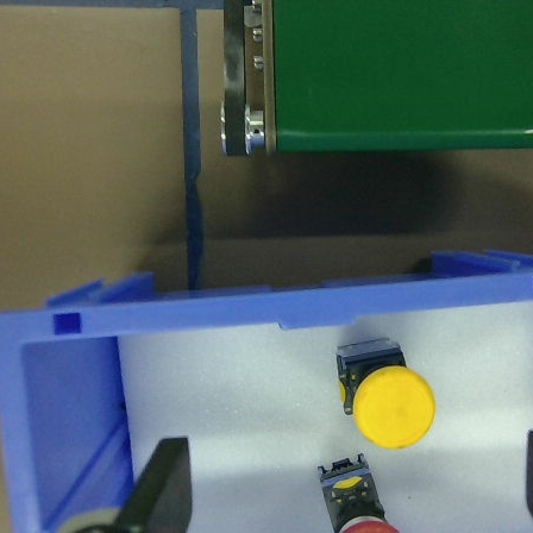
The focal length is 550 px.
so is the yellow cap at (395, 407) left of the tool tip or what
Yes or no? No
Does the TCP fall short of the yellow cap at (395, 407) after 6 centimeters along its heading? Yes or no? Yes
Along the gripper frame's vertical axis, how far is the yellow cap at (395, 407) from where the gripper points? Down 2.9 centimeters
